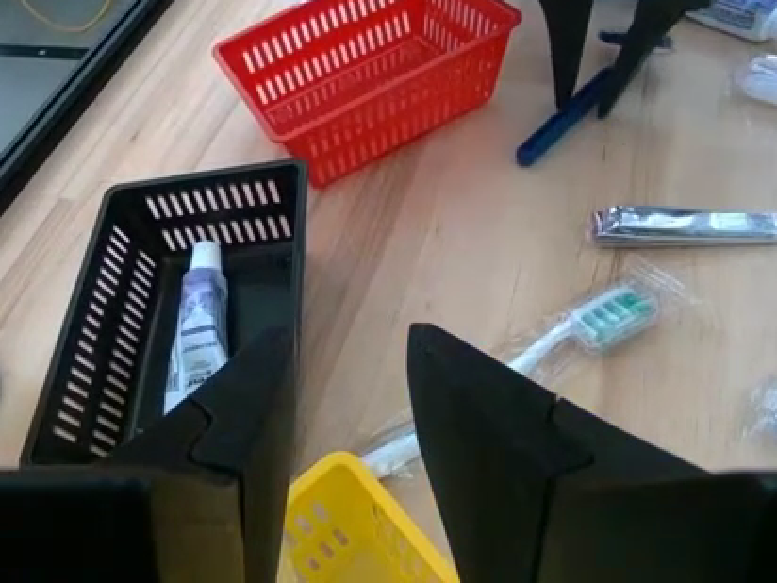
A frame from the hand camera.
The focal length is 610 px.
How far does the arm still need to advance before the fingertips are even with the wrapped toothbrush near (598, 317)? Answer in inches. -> about 5.5 inches
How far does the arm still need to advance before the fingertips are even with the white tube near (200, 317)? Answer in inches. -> about 7.0 inches
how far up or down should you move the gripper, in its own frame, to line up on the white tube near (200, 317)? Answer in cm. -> 8.1 centimeters down
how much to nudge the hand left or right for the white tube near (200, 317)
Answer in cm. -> 6.0 centimeters left
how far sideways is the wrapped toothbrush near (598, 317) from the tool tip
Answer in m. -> 0.118 meters right
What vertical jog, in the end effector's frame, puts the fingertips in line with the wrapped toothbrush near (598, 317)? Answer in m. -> 0.061 meters down
